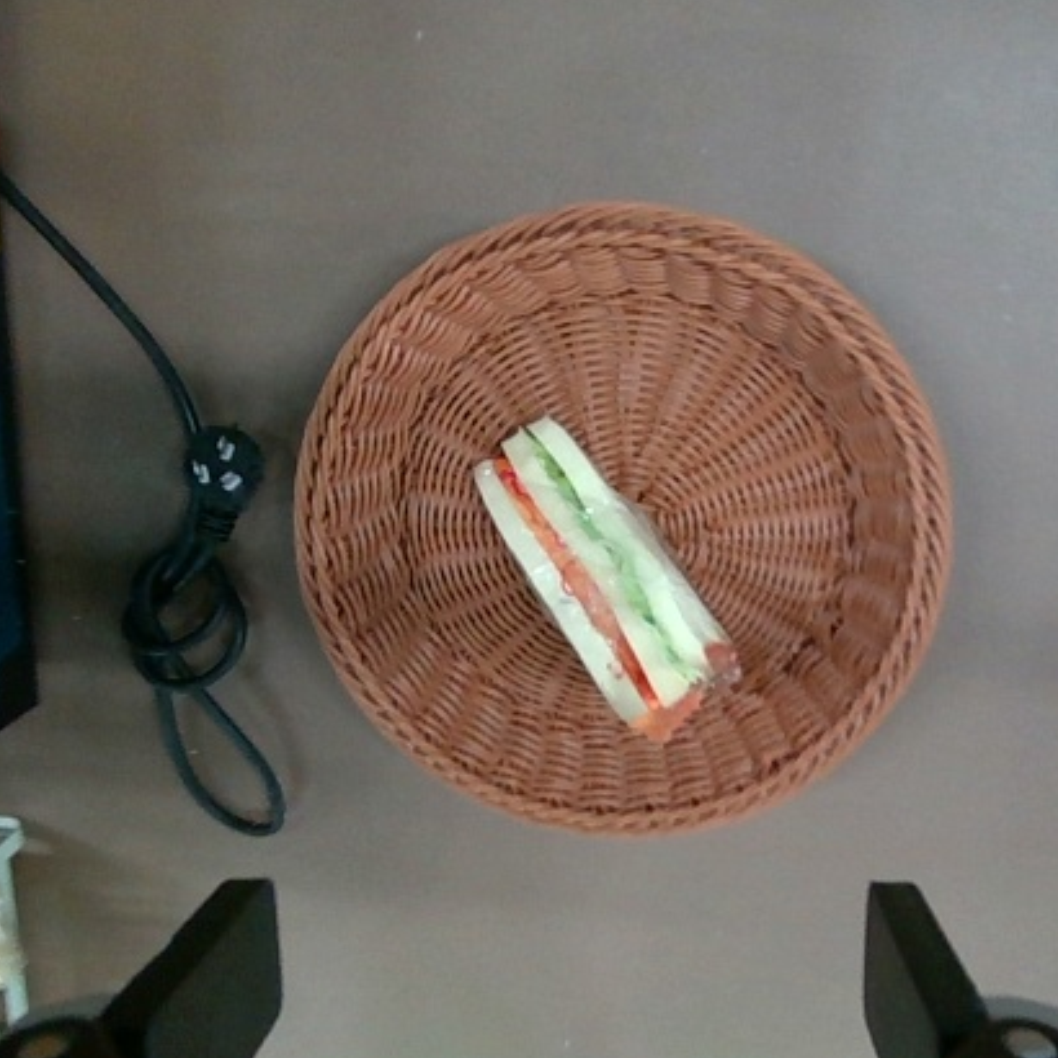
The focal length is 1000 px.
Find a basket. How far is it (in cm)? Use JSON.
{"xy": [803, 403], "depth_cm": 46.6}
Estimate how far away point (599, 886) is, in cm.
56.9
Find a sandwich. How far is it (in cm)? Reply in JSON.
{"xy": [599, 576], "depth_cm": 41.3}
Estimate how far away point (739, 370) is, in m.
0.460
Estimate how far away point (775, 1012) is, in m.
0.595
